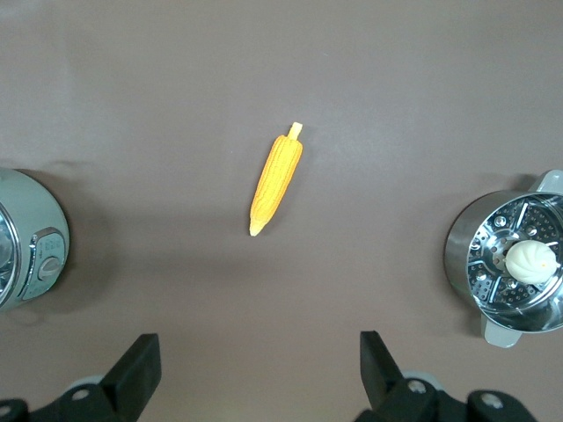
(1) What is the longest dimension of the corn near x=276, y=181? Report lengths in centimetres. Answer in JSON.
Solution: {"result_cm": 21}
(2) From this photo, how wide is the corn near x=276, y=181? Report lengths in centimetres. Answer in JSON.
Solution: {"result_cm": 5}
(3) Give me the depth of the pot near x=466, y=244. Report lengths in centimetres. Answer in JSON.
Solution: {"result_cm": 57}
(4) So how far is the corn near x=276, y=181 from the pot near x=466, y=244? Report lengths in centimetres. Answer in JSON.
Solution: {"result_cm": 34}
